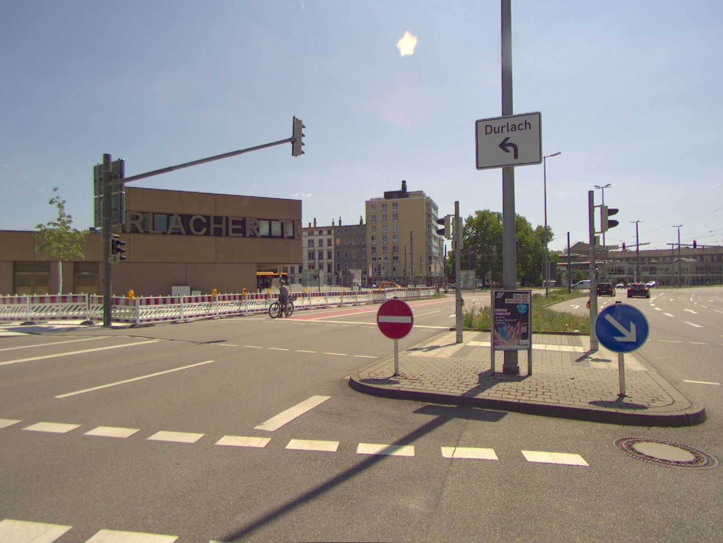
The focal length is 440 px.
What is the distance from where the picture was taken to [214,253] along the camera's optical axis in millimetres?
30653

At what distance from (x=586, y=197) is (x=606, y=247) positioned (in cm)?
5283

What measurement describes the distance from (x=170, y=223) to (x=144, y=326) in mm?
16969

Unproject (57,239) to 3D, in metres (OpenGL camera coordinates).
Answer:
(-13.90, 1.41, -19.84)

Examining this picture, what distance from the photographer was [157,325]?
548 inches

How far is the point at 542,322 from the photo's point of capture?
14.2 metres

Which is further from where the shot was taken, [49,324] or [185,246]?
[185,246]

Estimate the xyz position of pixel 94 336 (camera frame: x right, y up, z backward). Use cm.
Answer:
(-668, -157, -1088)

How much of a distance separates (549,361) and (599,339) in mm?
2113

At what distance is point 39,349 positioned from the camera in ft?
29.0

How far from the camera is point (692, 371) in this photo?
7.65m

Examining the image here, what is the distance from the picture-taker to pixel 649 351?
966cm

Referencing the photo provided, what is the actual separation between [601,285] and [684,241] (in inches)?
491

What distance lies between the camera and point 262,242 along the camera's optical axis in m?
32.3

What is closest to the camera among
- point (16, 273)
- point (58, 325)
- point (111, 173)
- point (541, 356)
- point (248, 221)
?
point (541, 356)

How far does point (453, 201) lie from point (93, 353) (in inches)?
346

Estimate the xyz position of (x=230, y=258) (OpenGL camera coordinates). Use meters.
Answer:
(-9.33, 0.86, -31.22)

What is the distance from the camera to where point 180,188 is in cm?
2963

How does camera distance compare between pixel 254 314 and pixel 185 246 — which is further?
pixel 185 246

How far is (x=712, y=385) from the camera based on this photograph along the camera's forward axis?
6.64 metres

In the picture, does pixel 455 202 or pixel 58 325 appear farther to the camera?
pixel 58 325

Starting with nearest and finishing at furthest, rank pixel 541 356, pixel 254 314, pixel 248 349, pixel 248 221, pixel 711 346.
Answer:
pixel 541 356 < pixel 248 349 < pixel 711 346 < pixel 254 314 < pixel 248 221

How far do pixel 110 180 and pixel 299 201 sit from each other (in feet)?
59.8
